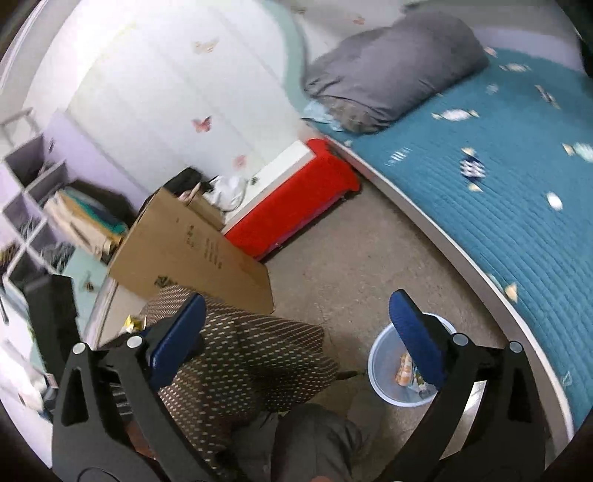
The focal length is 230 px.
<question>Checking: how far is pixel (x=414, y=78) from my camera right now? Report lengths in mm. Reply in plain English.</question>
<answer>The estimated depth of pixel (x=414, y=78) from the camera is 641 mm.</answer>
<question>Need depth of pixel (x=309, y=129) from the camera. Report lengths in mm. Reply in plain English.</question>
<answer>From the viewpoint of this photo, pixel (x=309, y=129) is 1387 mm away.</answer>
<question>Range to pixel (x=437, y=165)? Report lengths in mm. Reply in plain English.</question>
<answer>Pixel (x=437, y=165) is at a depth of 528 mm.</answer>
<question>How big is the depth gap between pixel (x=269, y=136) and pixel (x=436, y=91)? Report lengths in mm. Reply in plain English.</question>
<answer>In this image, pixel (x=269, y=136) is behind pixel (x=436, y=91) by roughly 681 mm.</answer>
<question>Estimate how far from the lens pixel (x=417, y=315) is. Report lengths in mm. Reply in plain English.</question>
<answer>Pixel (x=417, y=315) lies at roughly 83 mm from the camera.</answer>
